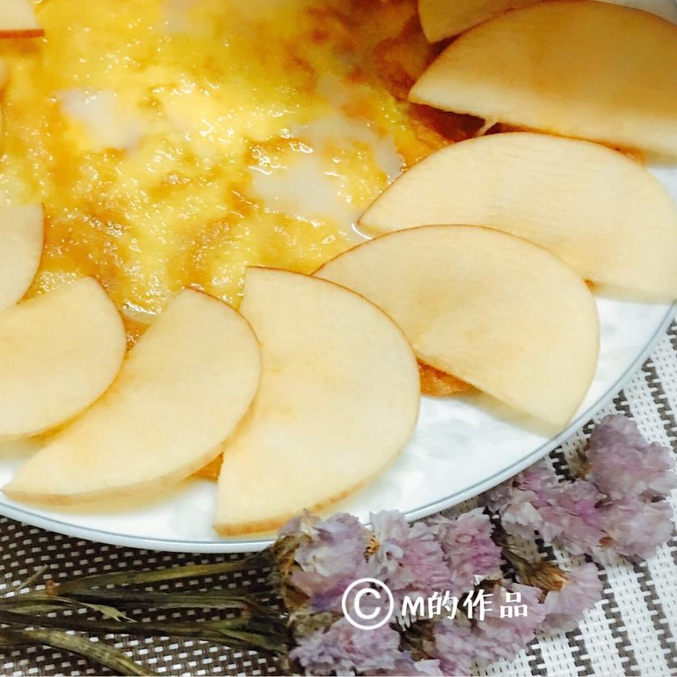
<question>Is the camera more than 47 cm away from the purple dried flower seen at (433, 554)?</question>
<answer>Nope.</answer>
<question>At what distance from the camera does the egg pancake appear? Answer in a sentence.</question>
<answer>The depth is 35.2 cm.</answer>
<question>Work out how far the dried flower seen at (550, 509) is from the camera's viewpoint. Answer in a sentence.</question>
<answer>It's 31.6 cm away.</answer>
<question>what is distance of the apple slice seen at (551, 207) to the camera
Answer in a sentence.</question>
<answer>The apple slice seen at (551, 207) sits about 33.0 cm away.</answer>
